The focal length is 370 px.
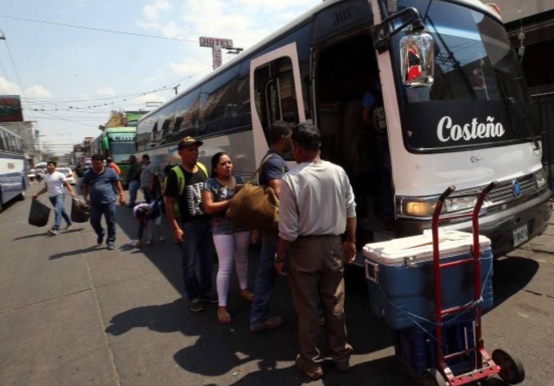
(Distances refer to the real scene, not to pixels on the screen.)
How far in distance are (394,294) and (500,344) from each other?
4.51 ft

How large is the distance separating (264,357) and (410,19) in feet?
9.98

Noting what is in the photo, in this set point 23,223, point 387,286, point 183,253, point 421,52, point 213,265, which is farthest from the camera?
point 23,223

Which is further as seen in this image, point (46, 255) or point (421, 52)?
point (46, 255)

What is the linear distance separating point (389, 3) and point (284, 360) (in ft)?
10.5

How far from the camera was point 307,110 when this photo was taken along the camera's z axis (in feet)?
14.4

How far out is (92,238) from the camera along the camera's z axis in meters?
8.58

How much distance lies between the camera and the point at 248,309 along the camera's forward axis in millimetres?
4067

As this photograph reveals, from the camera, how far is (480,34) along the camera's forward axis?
3.99 m

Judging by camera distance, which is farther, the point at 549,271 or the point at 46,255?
the point at 46,255

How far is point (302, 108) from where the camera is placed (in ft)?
14.6

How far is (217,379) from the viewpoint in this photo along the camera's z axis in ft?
9.41

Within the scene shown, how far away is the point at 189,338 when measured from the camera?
356 centimetres

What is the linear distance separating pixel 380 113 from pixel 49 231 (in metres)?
9.03

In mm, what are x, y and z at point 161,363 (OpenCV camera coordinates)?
(-990, 1458, 3177)

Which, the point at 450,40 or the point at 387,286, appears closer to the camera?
the point at 387,286

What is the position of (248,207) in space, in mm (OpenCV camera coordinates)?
(-240, 122, 3082)

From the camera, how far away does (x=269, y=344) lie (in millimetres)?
3321

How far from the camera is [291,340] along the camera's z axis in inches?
132

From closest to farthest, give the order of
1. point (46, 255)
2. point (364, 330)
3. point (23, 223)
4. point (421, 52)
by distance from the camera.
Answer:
point (421, 52), point (364, 330), point (46, 255), point (23, 223)

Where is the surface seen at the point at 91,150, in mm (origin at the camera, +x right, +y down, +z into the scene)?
(-16344, -3714, 32710)

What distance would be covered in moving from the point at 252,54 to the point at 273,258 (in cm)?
369

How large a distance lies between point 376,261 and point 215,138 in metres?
5.29
